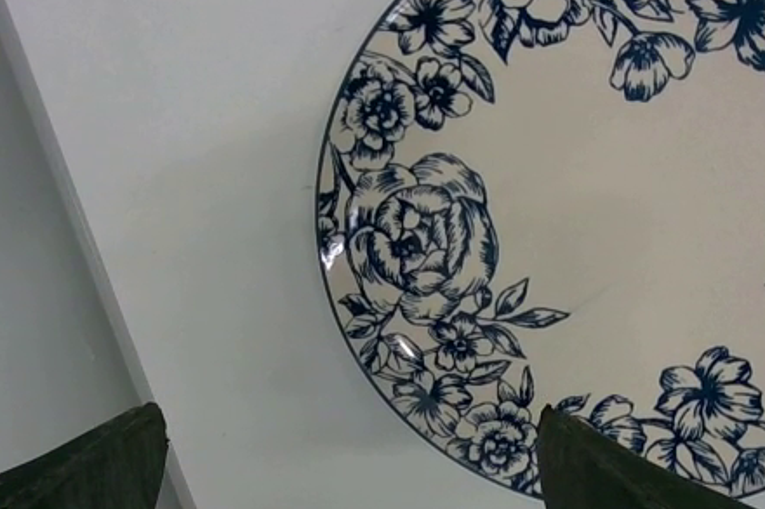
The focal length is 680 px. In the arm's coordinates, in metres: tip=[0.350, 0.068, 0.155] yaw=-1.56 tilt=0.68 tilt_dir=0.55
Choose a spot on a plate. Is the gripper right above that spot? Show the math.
Plate: pixel (623, 198)
Where the gripper would land: (494, 291)
Gap right in the picture ≈ 0.045 m
Gap up in the picture ≈ 0.038 m
Picture right, in the arm's axes = (cos(yaw), sin(yaw)) = (cos(-1.56), sin(-1.56)) = (0.011, -1.000)
Picture up, in the arm's axes = (-sin(yaw), cos(yaw)) = (1.000, 0.011)
Move = gap right * picture right + gap up * picture up = 0.045 * (0.011, -1.000) + 0.038 * (1.000, 0.011) = (0.038, -0.045) m
New position = tip + move = (0.350, 0.068) + (0.038, -0.045) = (0.388, 0.023) m
Distance to move = sqrt(0.038^2 + (-0.045)^2) = 0.059 m
Lined up (within 0.02 m)? 0.059 >= 0.02, so no
